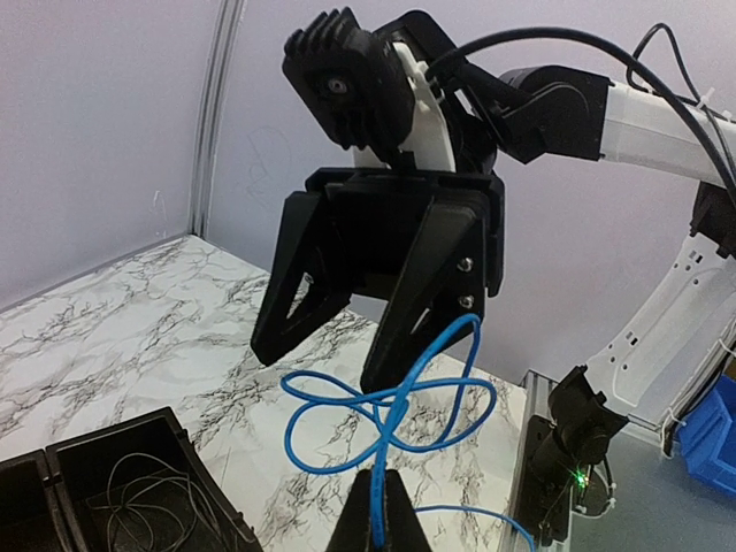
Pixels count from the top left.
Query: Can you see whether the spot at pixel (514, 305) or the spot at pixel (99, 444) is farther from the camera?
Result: Farther: the spot at pixel (514, 305)
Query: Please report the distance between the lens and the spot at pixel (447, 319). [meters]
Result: Looks like 0.172 meters.
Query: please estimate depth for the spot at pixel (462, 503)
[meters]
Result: 0.366 meters or so.
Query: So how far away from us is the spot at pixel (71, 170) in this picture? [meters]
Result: 0.457 meters or so.
